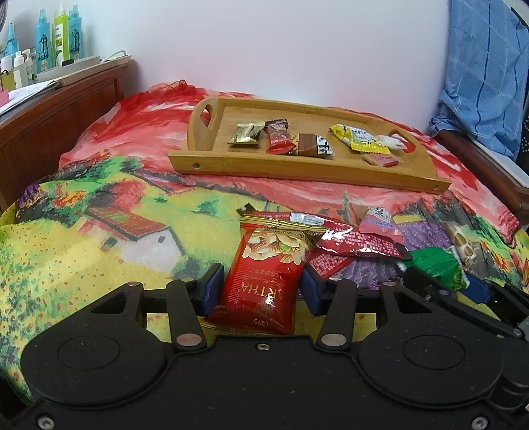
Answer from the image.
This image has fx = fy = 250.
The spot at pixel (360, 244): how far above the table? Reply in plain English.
It's 17 millimeters up.
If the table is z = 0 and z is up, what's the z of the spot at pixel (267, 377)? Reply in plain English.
Its height is 95 millimeters.
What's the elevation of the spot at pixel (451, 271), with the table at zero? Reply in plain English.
It's 24 millimeters up.
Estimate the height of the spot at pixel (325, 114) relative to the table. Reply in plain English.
Its height is 0 millimeters.
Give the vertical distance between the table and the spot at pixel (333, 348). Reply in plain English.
It's 92 millimeters up.
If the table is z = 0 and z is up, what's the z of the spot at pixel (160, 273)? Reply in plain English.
It's 0 millimeters up.
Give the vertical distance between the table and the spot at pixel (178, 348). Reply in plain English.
It's 90 millimeters up.
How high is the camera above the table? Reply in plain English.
It's 156 millimeters up.
